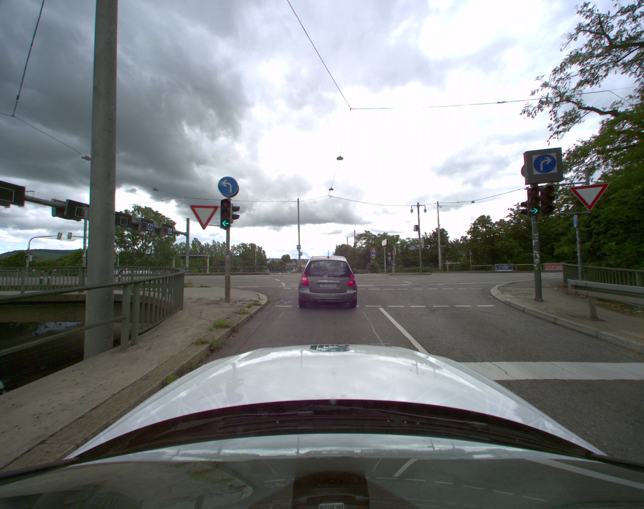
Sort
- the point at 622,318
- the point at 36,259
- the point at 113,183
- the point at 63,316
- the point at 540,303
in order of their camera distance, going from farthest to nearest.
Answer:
the point at 36,259, the point at 63,316, the point at 540,303, the point at 622,318, the point at 113,183

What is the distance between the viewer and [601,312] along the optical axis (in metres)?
5.77

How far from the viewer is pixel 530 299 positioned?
7.49 metres

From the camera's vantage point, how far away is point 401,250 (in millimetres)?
46610

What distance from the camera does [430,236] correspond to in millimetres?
41918

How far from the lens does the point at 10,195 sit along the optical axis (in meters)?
14.4

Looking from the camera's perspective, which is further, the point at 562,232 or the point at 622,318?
the point at 562,232

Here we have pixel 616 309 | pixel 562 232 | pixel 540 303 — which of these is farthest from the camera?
pixel 562 232

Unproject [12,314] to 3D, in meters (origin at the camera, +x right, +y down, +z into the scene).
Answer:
(-13.41, 2.58, 10.27)

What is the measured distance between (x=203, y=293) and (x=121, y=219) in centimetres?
1981

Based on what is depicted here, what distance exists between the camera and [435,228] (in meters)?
41.8

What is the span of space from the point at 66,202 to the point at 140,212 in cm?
6108

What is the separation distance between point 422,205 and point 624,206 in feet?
46.9

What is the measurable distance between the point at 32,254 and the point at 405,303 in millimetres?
62448

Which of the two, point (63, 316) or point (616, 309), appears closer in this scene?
point (616, 309)

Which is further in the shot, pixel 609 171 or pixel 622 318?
pixel 609 171

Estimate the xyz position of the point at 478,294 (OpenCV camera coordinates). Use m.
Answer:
(6.17, 1.65, 9.78)

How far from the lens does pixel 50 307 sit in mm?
10260

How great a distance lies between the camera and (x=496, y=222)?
116 ft

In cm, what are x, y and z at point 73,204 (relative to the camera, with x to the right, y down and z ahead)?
(-1889, -356, 1797)

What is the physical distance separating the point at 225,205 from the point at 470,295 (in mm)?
9471

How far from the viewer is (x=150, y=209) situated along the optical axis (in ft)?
240

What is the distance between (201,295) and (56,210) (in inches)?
724
